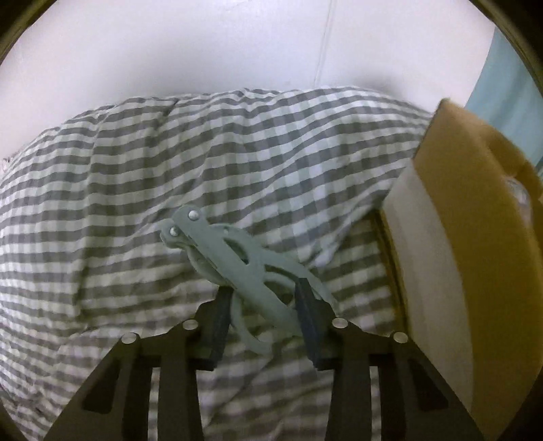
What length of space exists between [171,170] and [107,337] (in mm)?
141

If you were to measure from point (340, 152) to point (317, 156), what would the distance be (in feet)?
0.065

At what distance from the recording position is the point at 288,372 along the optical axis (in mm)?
104

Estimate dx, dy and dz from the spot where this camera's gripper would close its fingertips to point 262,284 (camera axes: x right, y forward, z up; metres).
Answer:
(0.000, -0.020, 0.006)

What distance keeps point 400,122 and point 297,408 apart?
0.252 meters

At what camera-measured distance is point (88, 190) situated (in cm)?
12.9

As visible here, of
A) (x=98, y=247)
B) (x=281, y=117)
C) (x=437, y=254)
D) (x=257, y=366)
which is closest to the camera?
(x=437, y=254)

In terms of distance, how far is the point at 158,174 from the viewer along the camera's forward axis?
151 millimetres

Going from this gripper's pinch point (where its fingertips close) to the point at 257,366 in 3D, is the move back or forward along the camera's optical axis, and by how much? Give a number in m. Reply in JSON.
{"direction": "back", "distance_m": 0.023}

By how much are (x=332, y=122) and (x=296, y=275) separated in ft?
0.425

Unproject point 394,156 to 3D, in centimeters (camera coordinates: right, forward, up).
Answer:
(11.2, 14.5, 6.4)

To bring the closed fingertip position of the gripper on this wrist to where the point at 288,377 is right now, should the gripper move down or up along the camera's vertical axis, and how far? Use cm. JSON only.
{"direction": "down", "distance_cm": 5.3}

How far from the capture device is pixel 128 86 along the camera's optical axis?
160mm

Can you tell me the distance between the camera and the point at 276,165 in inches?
6.23

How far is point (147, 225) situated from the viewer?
14.3cm

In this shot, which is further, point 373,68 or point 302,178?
point 373,68

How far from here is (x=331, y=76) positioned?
195 mm

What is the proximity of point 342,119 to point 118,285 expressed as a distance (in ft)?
0.739

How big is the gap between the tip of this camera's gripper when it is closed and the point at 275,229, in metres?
0.039

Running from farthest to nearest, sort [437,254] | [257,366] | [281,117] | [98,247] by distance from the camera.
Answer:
[281,117] > [98,247] > [257,366] > [437,254]

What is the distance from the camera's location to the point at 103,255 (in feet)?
0.433

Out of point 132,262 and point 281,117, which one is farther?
point 281,117

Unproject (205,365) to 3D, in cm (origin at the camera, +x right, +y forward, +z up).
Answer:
(-2.1, 6.3, -4.9)

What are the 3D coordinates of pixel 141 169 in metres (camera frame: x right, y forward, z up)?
(-0.101, 0.147, 0.051)

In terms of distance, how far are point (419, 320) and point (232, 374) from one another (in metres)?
0.115

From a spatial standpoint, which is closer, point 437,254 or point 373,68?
point 437,254

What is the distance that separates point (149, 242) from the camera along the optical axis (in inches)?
5.42
